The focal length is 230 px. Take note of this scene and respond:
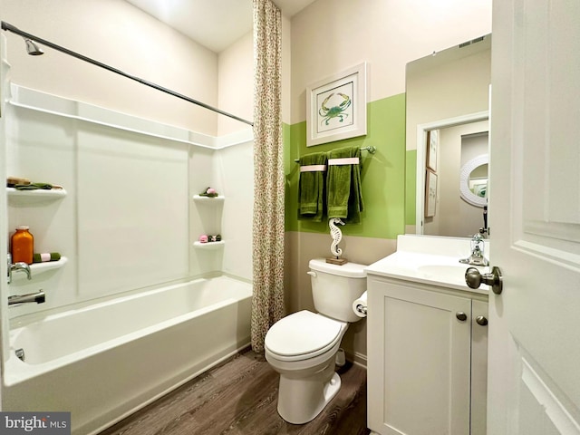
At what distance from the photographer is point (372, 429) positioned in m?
1.08

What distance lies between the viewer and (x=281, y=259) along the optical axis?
5.96 ft

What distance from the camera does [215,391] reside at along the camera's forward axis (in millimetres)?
1402

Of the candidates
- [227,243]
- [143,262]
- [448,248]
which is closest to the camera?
[448,248]

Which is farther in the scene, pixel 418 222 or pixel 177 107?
pixel 177 107

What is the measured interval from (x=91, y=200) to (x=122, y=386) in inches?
48.5

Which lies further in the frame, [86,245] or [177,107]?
[177,107]

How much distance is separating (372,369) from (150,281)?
1823 mm

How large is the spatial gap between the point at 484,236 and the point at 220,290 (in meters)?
2.06

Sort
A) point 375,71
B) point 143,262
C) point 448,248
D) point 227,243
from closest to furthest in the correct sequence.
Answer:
point 448,248 → point 375,71 → point 143,262 → point 227,243

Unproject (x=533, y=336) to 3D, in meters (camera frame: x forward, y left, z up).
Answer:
(0.36, -0.39, -0.19)

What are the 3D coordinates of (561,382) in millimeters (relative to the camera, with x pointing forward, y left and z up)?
(292, -345, -210)

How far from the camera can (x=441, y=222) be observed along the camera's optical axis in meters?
1.35

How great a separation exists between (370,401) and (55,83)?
264 cm

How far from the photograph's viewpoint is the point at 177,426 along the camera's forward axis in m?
1.18

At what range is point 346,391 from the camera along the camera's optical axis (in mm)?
1408

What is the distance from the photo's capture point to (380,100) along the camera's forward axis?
1.53m

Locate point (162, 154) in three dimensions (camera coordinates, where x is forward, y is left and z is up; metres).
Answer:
(2.02, 1.12, 0.56)

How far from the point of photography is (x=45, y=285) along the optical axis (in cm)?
148

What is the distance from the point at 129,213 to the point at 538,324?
7.37ft

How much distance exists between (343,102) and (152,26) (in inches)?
71.0

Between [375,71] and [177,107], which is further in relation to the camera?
[177,107]

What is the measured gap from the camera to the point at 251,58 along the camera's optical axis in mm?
2160
